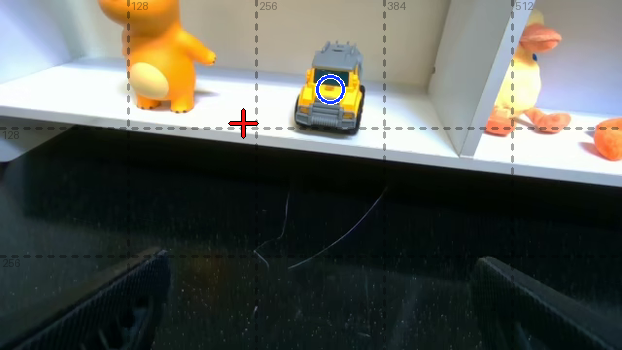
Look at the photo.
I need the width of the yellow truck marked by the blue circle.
Around 5.5 centimetres, I'd say.
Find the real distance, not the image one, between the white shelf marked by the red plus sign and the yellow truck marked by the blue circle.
Roughly 9.8 centimetres in a straight line.
